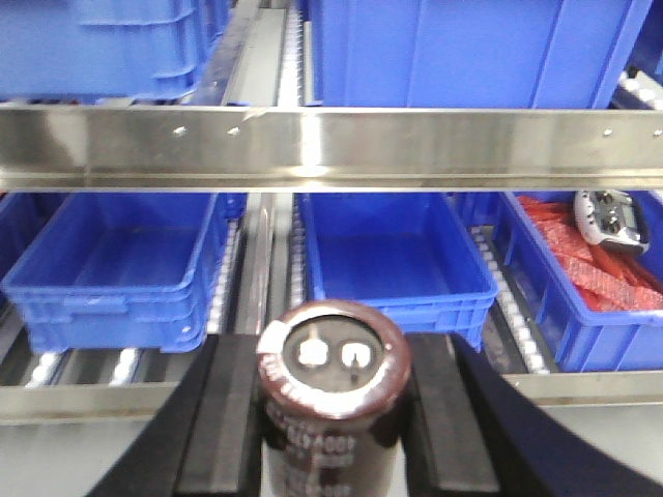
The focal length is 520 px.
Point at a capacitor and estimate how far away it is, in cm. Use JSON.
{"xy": [335, 357], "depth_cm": 9.7}
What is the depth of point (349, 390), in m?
0.092
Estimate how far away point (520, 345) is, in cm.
105.2
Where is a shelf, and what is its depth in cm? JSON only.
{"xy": [333, 145], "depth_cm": 57.9}
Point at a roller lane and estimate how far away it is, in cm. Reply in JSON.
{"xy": [222, 291], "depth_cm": 109.9}
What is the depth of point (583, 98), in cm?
59.6
